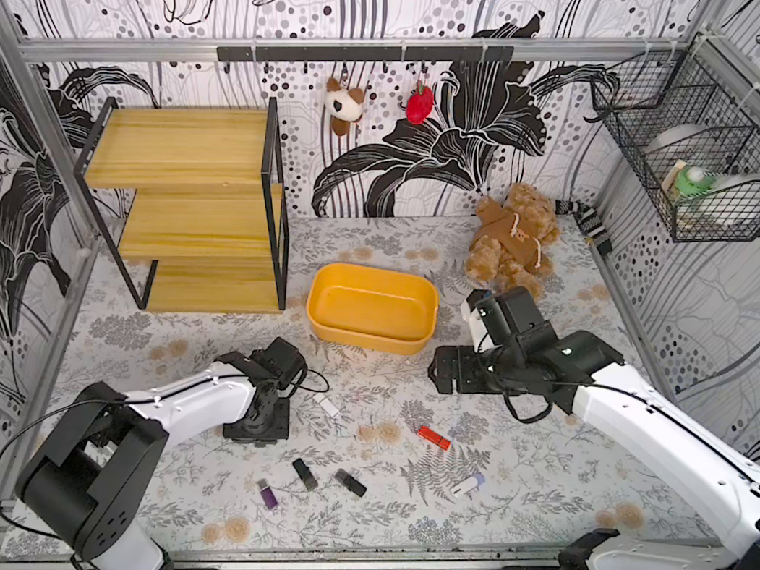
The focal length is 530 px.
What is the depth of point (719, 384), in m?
0.900
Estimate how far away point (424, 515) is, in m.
0.826
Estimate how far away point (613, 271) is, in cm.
119.7
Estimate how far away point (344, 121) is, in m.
0.991
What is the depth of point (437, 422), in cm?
92.1
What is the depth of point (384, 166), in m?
1.181
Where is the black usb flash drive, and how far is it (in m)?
(308, 478), 0.859 m
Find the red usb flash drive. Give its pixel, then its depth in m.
(428, 433), 0.912 m
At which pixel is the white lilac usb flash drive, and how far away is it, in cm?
(476, 480), 85.0 cm
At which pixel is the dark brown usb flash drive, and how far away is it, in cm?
(359, 489), 85.0 cm
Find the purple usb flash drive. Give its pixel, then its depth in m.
(269, 496), 0.845 m
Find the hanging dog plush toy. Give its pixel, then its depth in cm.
(345, 104), 95.8 cm
